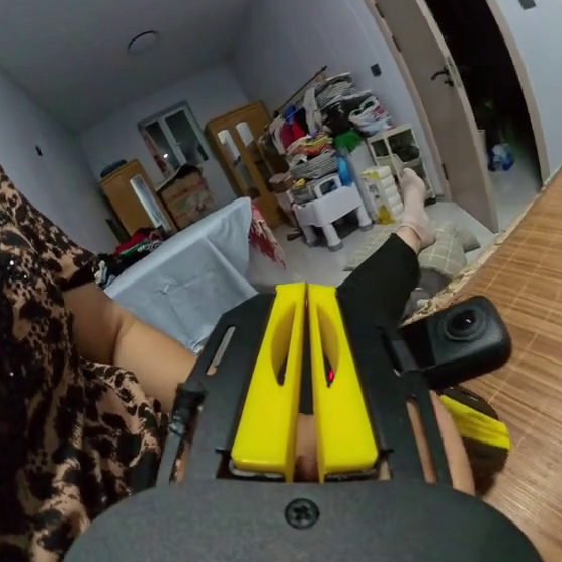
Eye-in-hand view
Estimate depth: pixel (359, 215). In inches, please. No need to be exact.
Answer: 110 inches.
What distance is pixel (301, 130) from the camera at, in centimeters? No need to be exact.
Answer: 300 centimeters.
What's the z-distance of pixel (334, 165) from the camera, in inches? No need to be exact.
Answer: 105 inches.
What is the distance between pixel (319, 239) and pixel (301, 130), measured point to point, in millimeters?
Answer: 1286 millimeters.
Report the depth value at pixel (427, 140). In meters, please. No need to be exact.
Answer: 2.32 meters.
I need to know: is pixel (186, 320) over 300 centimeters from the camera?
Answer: No.
